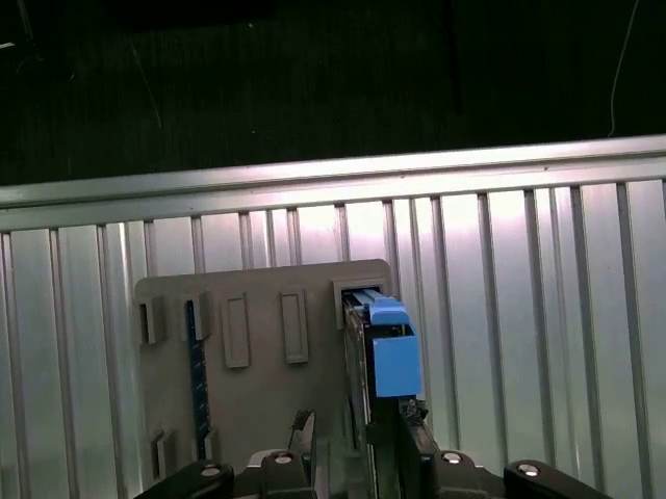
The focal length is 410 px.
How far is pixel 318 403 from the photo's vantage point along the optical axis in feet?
1.08

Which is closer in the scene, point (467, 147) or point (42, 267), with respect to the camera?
point (42, 267)

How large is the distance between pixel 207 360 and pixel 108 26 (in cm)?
120.6

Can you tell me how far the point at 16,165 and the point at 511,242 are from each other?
4.393ft

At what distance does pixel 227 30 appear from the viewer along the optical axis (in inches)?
45.24

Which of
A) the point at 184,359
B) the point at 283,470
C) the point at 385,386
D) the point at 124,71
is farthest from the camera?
the point at 124,71

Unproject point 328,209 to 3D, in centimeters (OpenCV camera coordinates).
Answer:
(-0.4, -3.7, 34.0)

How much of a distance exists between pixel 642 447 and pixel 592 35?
49.38 inches

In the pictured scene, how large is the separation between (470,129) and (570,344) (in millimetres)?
935

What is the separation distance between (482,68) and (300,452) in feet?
4.16

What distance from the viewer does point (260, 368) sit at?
12.90 inches

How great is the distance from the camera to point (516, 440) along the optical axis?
0.34 m

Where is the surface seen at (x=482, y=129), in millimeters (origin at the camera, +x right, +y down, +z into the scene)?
(419, -351, 1152)

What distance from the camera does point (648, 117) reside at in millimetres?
1179

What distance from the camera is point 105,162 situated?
114.8 cm

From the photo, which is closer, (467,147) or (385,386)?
(385,386)

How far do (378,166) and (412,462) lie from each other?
250 millimetres

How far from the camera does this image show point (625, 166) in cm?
34.2

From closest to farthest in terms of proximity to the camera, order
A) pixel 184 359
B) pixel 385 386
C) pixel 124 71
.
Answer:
1. pixel 385 386
2. pixel 184 359
3. pixel 124 71

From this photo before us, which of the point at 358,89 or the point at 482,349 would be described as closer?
the point at 482,349

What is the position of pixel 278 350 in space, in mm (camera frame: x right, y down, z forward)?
(-44, 77, 328)

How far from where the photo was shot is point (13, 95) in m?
1.14

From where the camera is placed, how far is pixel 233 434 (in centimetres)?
32.9
